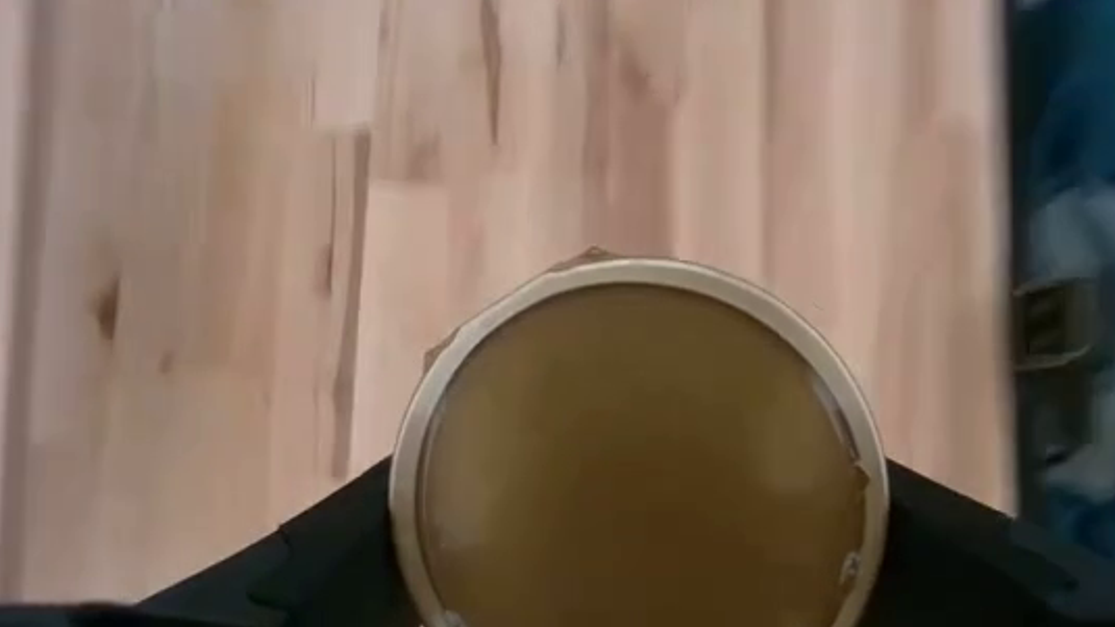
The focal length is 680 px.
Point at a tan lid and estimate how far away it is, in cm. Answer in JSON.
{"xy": [640, 496], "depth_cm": 7.7}
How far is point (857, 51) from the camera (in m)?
0.400
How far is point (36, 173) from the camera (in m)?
0.371
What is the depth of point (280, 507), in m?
0.359
